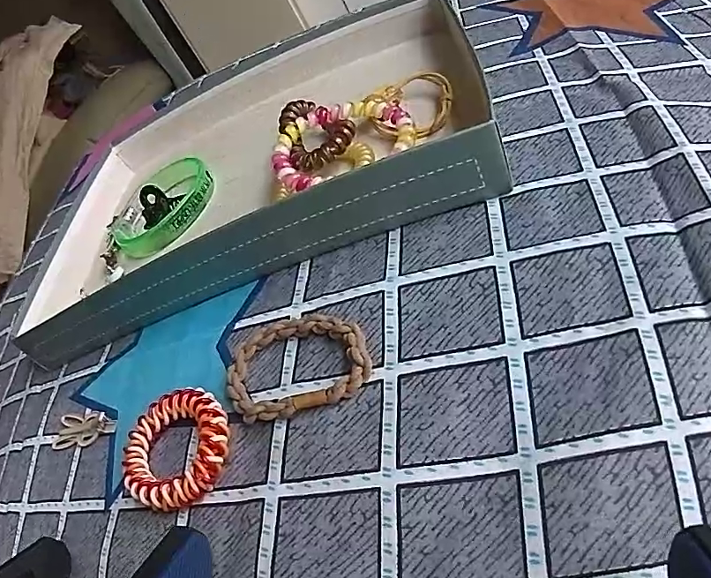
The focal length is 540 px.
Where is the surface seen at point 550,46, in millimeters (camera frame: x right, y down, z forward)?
(110, -151, 290)

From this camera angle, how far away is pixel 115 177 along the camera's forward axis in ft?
1.377

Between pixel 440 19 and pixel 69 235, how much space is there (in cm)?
29.9

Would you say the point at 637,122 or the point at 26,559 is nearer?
the point at 26,559

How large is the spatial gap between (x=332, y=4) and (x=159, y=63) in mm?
427

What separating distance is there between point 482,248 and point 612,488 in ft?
0.348

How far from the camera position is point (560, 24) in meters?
0.301

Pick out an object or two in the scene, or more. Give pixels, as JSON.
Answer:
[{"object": "bracelet", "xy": [302, 369]}, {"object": "orange tie", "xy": [178, 451]}]

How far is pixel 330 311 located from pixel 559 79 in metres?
0.174

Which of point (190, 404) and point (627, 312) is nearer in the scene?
point (627, 312)

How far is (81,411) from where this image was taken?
0.854 ft

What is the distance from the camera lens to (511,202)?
0.705 ft

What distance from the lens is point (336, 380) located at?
194mm

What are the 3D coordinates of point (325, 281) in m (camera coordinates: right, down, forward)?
(-0.013, -0.003, 0.230)

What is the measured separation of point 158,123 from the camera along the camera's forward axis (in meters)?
0.411

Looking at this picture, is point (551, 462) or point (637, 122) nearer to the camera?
point (551, 462)

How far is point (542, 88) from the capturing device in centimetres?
26.1

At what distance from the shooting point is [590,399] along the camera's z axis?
0.146 metres
